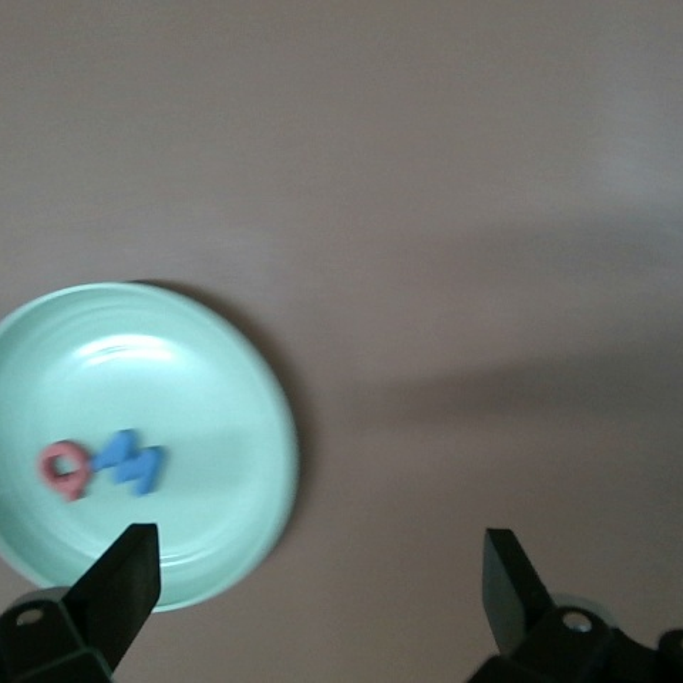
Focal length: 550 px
To line the hand up with the pale mint green plate at (225, 370), how far left or right, and how far up or down?

0.067 m to the left and 0.035 m up, roughly.

Does aligning the hand with the red letter at (64, 468) involve moving right? Yes or no?

no

Along the gripper's pointing direction, would the red letter at (64, 468) lie beyond a 0.24 m advance? Yes or no?

no

From the tips of the fingers, how far forward along the approach axis is the pale mint green plate at (225, 370)?

Looks like 0.161 m.

